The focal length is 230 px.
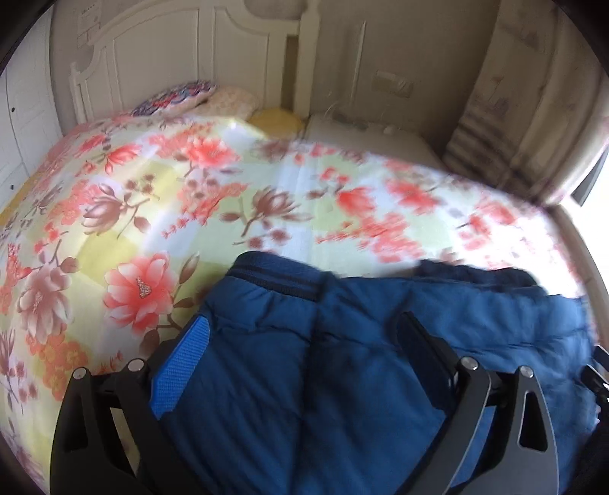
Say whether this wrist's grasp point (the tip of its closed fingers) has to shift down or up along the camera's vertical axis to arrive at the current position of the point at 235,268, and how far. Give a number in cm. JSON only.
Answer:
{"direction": "up", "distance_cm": 2.2}

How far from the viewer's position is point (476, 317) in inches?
4.97

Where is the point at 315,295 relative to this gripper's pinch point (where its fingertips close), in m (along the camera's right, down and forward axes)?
(0.008, -0.007, 0.015)

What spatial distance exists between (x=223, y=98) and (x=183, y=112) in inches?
7.35

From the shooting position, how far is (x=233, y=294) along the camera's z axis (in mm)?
138

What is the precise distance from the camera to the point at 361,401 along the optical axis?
0.10m

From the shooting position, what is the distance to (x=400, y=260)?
0.740 feet

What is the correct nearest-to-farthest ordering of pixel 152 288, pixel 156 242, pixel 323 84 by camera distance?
pixel 152 288, pixel 156 242, pixel 323 84

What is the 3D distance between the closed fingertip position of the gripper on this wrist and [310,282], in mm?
25

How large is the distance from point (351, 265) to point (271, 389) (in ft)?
0.46

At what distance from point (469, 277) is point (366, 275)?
0.11 meters

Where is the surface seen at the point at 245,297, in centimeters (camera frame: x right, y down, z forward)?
(-3.5, 2.8, 13.7)

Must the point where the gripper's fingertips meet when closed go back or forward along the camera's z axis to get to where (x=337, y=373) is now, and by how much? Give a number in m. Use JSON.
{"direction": "back", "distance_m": 0.019}

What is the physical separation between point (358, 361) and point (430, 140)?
3.883 ft

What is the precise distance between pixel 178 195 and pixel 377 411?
0.902 ft

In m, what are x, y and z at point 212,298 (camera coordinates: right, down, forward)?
(-0.058, 0.031, 0.140)

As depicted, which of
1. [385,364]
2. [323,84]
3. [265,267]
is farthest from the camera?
[323,84]

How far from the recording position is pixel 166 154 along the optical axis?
0.26 meters

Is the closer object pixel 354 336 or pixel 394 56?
pixel 354 336

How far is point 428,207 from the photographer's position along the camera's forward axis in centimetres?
29.1

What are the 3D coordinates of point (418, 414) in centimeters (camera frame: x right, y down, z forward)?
(6.0, 8.6, 9.0)

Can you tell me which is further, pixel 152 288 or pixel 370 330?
pixel 152 288

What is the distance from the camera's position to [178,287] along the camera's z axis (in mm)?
183

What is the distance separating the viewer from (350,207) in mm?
269

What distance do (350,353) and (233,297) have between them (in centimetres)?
7.6

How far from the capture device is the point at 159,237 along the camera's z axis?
0.677 ft

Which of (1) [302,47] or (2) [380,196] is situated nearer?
(2) [380,196]
